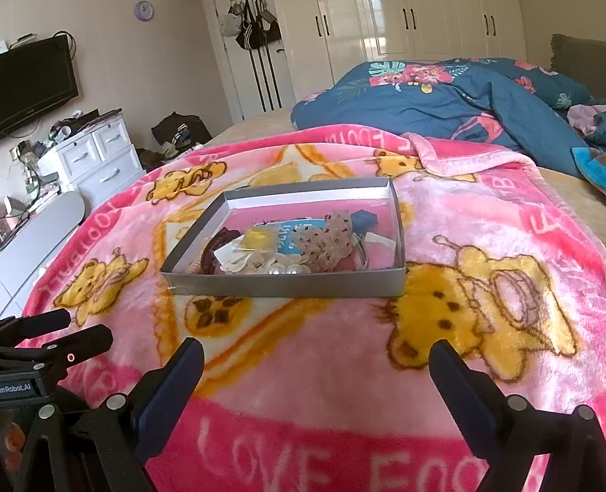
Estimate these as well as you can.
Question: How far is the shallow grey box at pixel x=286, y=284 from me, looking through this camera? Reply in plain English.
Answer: 29.9 centimeters, roughly.

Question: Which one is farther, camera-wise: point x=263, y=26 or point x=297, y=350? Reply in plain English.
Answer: The farther one is point x=263, y=26.

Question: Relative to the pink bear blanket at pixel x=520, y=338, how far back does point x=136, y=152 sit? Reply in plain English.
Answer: Close to 141.5 centimeters.

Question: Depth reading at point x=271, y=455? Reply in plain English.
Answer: Close to 17.1 centimeters.

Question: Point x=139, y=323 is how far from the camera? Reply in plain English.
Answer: The depth is 31.1 centimeters.

